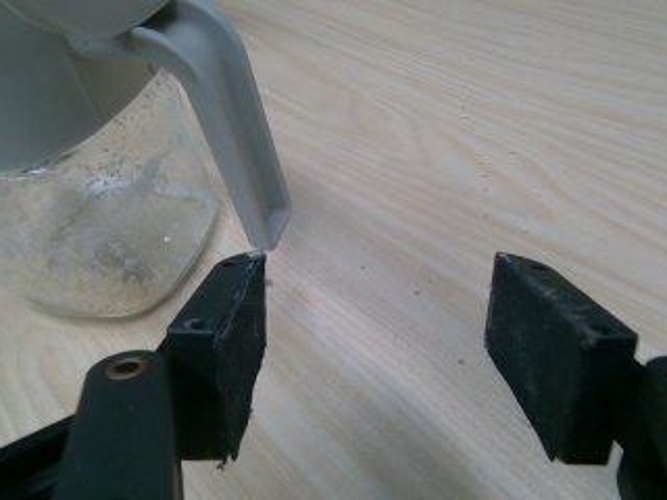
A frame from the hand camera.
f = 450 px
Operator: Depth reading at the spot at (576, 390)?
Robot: 2.7 inches
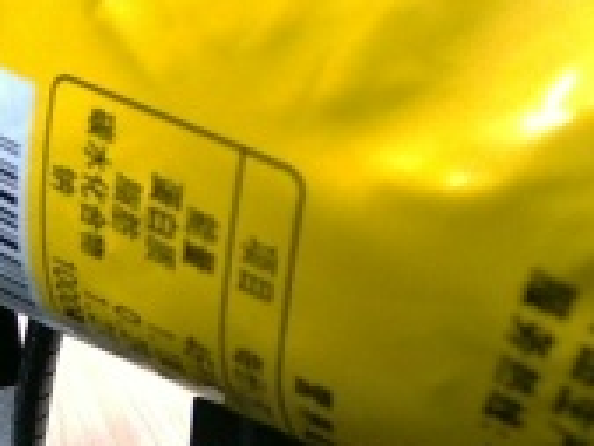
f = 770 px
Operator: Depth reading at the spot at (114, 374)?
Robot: 13.2 inches
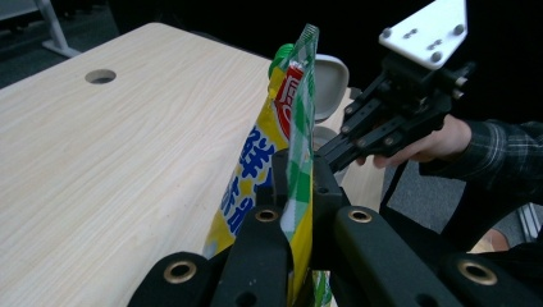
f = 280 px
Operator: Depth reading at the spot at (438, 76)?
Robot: 8.3 inches
